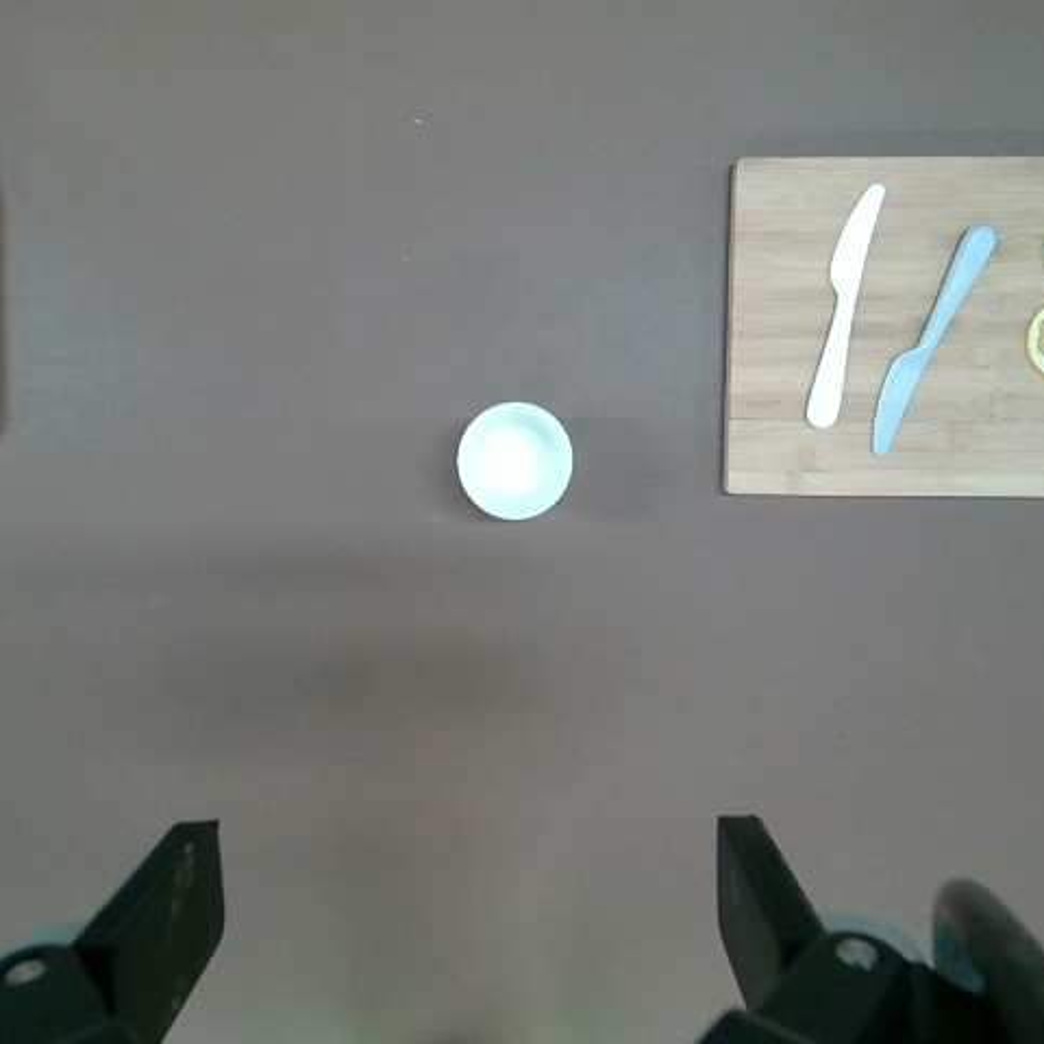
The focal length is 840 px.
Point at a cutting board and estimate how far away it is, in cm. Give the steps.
Pixel: (990, 429)
Edges: (967, 494), (969, 159)
Span in pixels = √((969 − 967)² + (494 − 159)²) = 335 px
Real span ≈ 23.9 cm
Distance = focal length × real span / span in pixels = 840 × 23.9 / 335 = 59.9 cm
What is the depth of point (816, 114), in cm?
60.1
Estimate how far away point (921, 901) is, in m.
0.671
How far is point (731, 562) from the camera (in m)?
0.642
